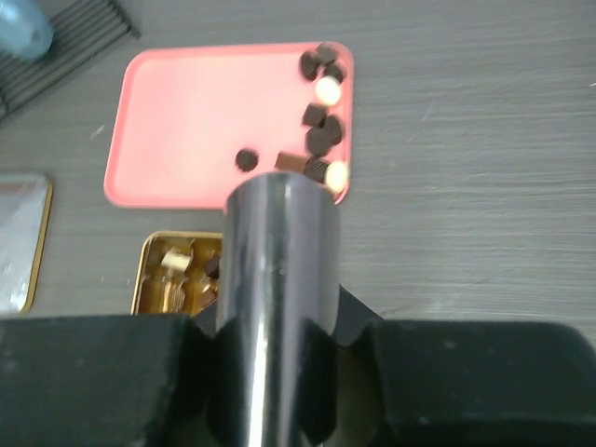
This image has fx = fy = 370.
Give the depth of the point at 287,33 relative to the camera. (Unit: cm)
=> 48.6 centimeters from the camera.
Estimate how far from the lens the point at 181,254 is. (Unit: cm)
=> I'd say 40.8 centimeters.
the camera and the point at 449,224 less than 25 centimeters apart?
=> no
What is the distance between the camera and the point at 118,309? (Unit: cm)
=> It's 42.8 centimeters away.
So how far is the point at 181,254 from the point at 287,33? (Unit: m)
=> About 0.322 meters, straight-line.
